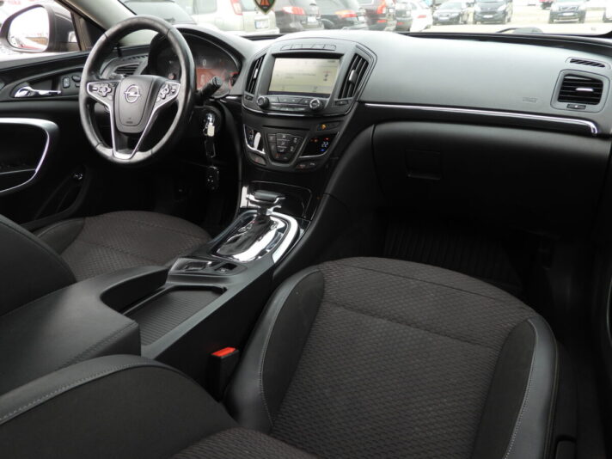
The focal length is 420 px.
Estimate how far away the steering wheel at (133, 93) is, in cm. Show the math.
Endpoints: (136, 15), (135, 164)
True size ≈ 39.0 cm
Size in pixels = sqrt((136 - 135)^2 + (164 - 15)^2) = 149 px
Depth = focal length * true size / size in pixels = 420 * 39.0 / 149 = 109.9 cm
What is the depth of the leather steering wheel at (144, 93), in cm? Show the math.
Endpoints: (137, 15), (137, 164)
True size ≈ 38.9 cm
Size in pixels = 164 - 15 = 149 px
Depth = focal length * true size / size in pixels = 420 * 38.9 / 149 = 109.7 cm
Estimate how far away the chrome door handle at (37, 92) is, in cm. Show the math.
Endpoints: (14, 94), (61, 92)
True size ≈ 13.5 cm
Size in pixels = sqrt((61 - 14)^2 + (94 - 92)^2) = 47 px
Depth = focal length * true size / size in pixels = 420 * 13.5 / 47 = 120.6 cm
